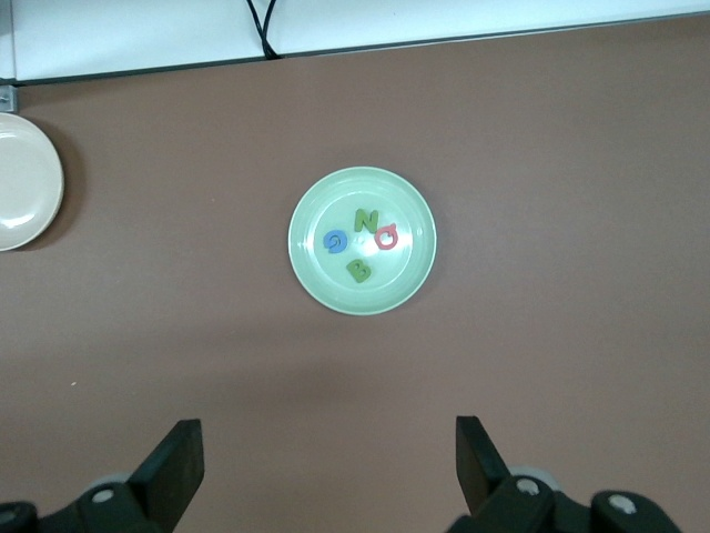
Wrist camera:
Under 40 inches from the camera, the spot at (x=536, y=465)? yes
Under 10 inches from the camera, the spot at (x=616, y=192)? no
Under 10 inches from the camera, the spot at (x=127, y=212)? no
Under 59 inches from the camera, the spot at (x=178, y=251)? yes
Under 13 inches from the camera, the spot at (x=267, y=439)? no
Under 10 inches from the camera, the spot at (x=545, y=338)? no
